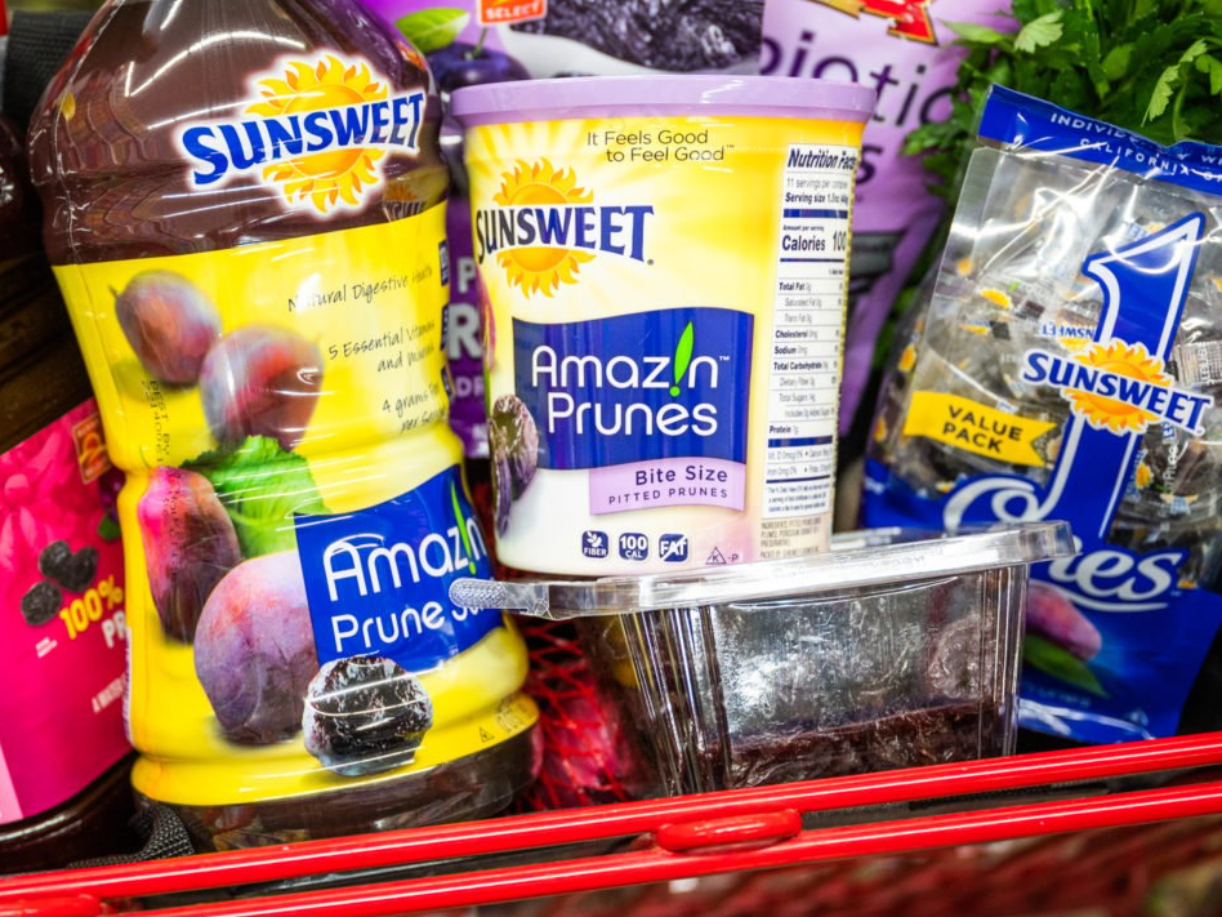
Input: What would you say the width of the sunsweet amaz!n prunes canister near (663, 314) is, in cm?
Output: 9.8 cm
Input: From end to end, how long is the purple lid on canister near (663, 97), in cm?
Output: 11.4 cm
